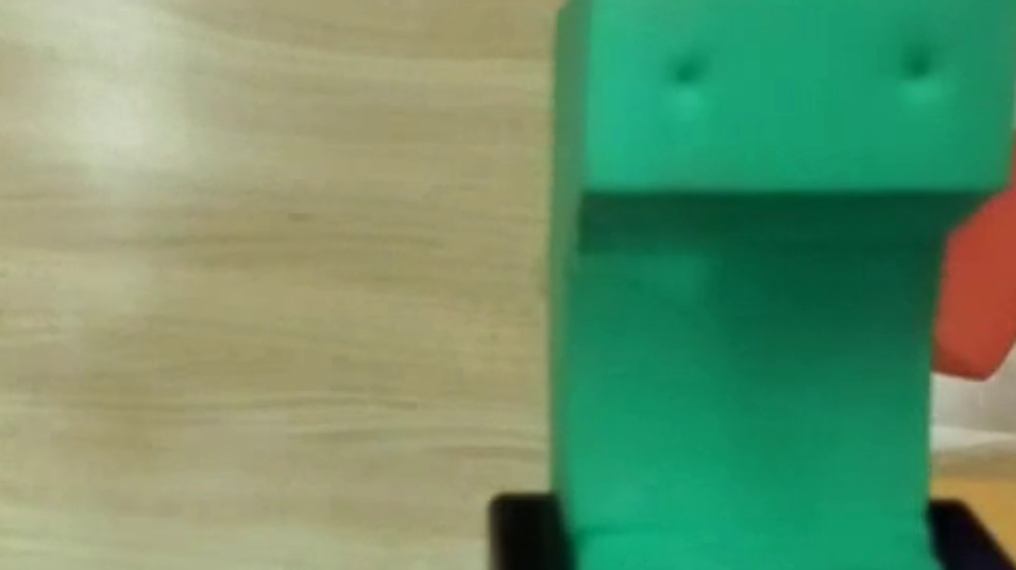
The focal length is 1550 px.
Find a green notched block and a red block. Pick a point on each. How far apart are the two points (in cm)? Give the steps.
Green notched block: at (788, 102), depth ≈ 13.8 cm
Red block: at (1014, 245), depth ≈ 49.0 cm
Offset across the image ≈ 14.9 cm
Depth offset = 49.0 - 13.8 = 35.2 cm
Total distance = √(offset across the image² + depth offset²) = √(14.9² + 35.2²) = 38.2 cm
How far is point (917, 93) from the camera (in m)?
0.138
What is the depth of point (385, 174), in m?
0.489
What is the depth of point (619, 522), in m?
0.155
